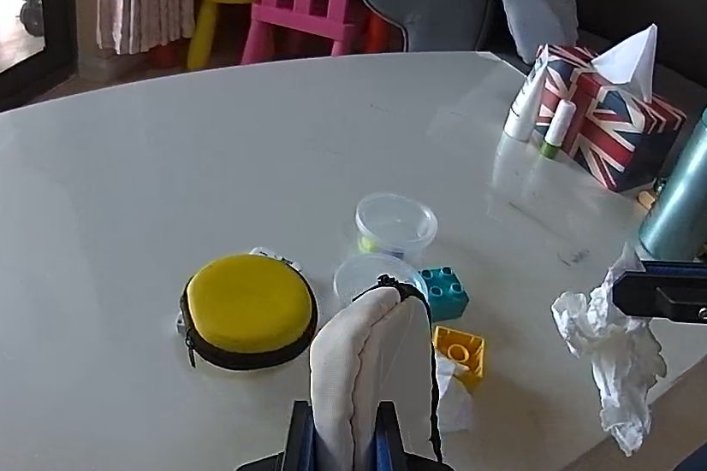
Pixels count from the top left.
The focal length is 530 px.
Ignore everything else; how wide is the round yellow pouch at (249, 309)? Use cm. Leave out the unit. 7.7
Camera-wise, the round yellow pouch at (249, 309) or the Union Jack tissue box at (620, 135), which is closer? round yellow pouch
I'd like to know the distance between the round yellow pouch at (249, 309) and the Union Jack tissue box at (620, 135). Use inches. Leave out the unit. 16.9
